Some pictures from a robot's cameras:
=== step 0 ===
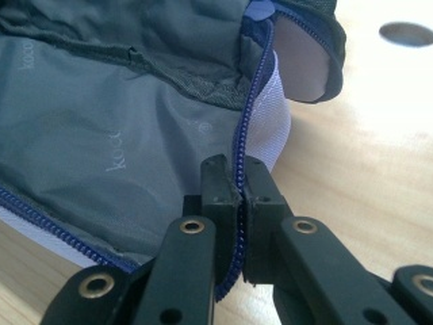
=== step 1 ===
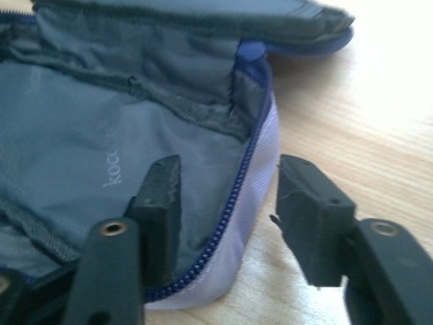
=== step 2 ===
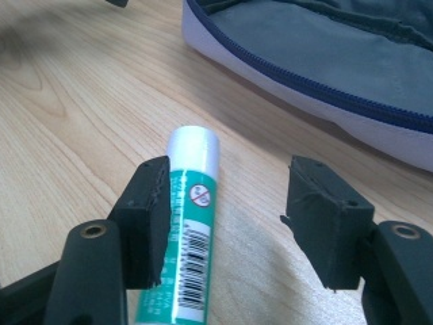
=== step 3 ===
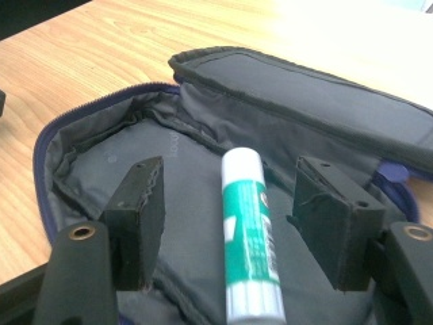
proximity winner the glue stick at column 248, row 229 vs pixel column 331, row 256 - Pixel column 331, row 256
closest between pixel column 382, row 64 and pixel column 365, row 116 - Pixel column 365, row 116
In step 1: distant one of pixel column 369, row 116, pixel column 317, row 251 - Pixel column 369, row 116
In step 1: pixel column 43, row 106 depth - 6.8 in
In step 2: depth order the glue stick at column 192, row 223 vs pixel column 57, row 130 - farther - Pixel column 57, row 130
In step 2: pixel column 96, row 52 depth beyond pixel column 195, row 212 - 4.3 in
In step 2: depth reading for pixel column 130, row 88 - 7.7 in
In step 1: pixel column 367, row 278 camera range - 2.5 in
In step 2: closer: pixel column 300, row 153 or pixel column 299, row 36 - Pixel column 300, row 153
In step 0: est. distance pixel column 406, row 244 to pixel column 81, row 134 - 6.9 in
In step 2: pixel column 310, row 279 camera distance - 4.6 in
